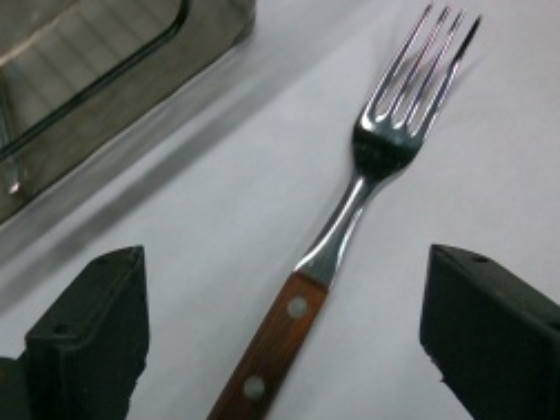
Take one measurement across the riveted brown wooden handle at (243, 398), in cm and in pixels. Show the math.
Actual size ≈ 1.4 cm
Edges: (225, 389), (266, 411)
Apparent size = √((266 − 225)² + (411 − 389)²) = 47 px
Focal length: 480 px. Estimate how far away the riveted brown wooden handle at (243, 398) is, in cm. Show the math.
Depth = focal length × actual size ÷ apparent size = 480 × 1.4 ÷ 47 = 14.3 cm
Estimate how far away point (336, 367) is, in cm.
15.0
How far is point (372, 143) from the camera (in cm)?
16.7
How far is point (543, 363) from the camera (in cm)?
6.7
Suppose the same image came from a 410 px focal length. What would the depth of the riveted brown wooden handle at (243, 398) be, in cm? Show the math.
Depth = focal length × actual size ÷ apparent size = 410 × 1.4 ÷ 47 = 12.2 cm
